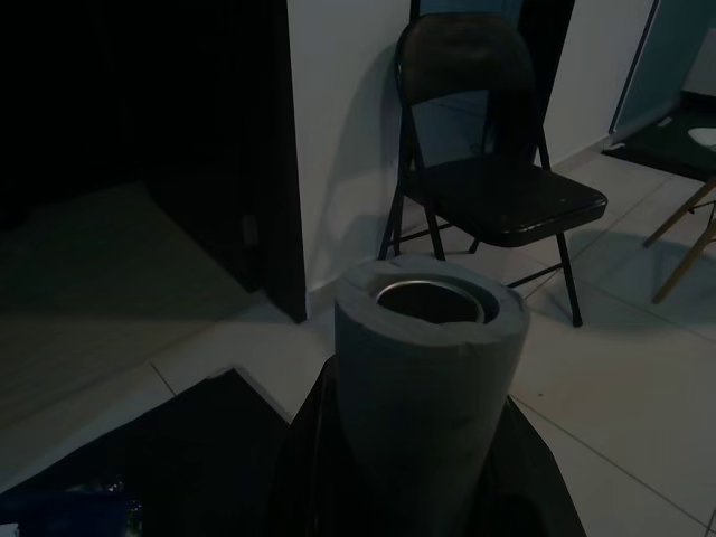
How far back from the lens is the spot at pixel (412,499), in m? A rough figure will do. 0.06 m
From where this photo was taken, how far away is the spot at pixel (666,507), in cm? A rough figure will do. 81 cm
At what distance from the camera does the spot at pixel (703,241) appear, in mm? 1201 mm
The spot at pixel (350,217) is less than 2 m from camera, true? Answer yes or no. Yes
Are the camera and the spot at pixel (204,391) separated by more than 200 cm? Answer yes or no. No
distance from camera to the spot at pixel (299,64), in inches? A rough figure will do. 34 in
